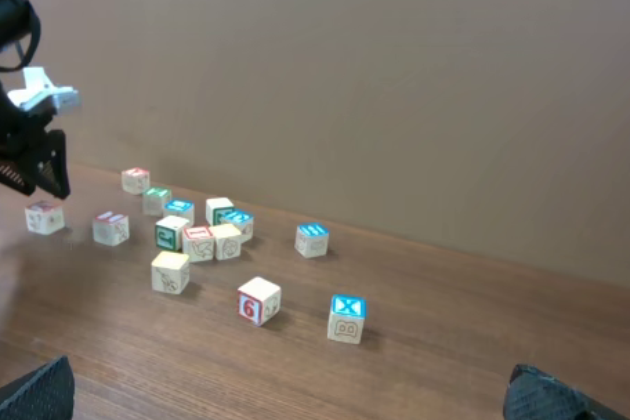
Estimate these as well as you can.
- Is the cube at column 259, row 292 beyond where the jaws end up after a 8 in advance along their pointing direction?
- Yes
- Should the TCP slide left or right to align with the cube at column 259, row 292?
- Left
